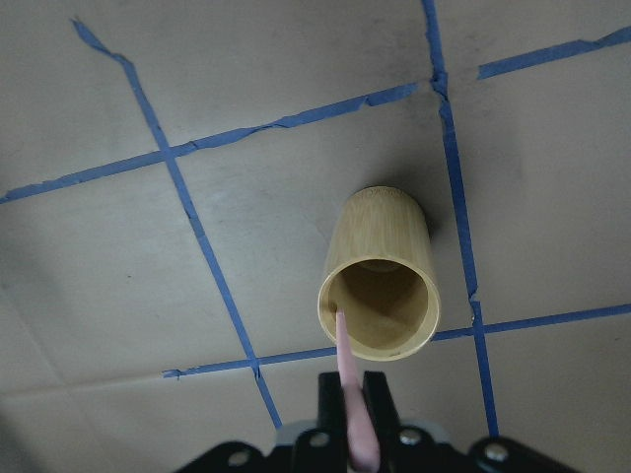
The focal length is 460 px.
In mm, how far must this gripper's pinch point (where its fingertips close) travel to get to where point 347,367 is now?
16

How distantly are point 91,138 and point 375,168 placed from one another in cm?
25.3

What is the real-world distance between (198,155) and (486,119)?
0.24 m

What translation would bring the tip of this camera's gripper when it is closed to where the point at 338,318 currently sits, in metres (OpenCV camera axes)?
(-0.002, -0.017, 0.070)

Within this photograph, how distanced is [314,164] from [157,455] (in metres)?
0.45

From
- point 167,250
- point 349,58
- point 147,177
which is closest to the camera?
point 349,58

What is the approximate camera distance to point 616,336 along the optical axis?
432 millimetres

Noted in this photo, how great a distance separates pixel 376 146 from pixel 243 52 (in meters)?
0.13

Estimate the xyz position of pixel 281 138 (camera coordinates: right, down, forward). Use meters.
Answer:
(-0.034, -0.080, 0.385)

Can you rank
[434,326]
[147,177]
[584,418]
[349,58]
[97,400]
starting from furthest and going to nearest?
[97,400], [584,418], [147,177], [349,58], [434,326]

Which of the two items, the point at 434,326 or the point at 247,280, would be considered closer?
the point at 434,326

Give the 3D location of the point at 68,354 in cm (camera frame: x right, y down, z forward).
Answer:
(-29.3, 14.0, 52.7)

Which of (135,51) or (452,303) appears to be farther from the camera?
(452,303)

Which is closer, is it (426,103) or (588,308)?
(426,103)

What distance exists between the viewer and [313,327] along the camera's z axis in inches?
18.45

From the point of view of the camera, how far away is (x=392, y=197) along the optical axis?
0.36 m

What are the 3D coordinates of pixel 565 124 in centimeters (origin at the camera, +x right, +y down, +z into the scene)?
(19.0, -8.5, 35.4)

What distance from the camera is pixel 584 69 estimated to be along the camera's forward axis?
33.5 centimetres

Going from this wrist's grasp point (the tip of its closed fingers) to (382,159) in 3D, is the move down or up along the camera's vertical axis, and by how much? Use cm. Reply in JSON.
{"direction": "up", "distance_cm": 12.3}

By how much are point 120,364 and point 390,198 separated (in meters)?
0.37

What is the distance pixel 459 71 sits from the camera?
346mm

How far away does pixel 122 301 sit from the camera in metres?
0.48

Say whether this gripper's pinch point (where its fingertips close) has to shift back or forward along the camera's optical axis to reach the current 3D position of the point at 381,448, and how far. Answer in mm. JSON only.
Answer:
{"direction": "back", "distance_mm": 41}

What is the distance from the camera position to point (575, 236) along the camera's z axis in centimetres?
39.4

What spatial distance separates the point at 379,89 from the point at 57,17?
10.33 inches

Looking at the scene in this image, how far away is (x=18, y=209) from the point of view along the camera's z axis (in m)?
0.45

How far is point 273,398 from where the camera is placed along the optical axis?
0.52 metres
